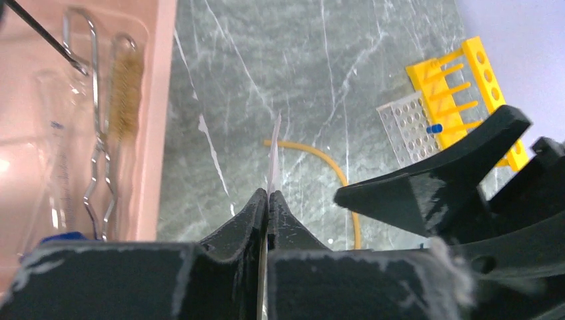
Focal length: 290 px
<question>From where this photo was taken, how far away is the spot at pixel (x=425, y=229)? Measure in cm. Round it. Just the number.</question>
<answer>20</answer>
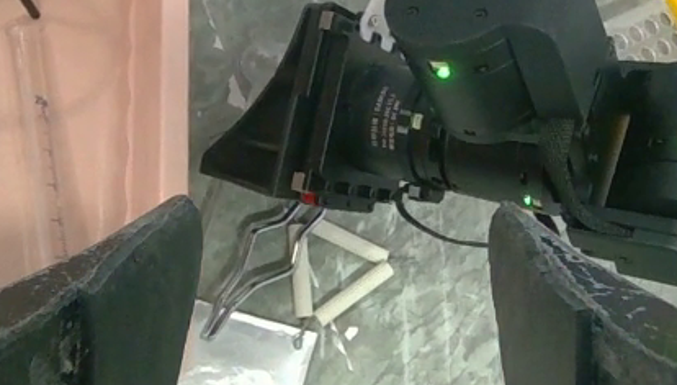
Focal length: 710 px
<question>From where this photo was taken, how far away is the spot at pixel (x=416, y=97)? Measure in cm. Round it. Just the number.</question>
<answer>32</answer>
